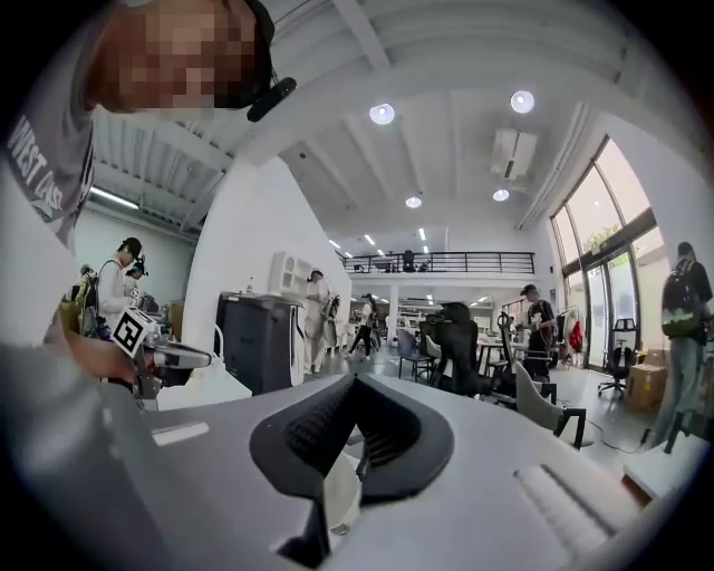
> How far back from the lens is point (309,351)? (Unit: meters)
2.411 m.
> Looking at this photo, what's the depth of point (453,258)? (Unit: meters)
5.795 m.
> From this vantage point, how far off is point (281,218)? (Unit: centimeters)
270.5 cm.
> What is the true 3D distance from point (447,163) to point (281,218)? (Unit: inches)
209.3 in.
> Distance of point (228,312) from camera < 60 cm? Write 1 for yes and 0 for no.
0
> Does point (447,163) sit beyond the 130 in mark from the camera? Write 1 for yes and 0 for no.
1
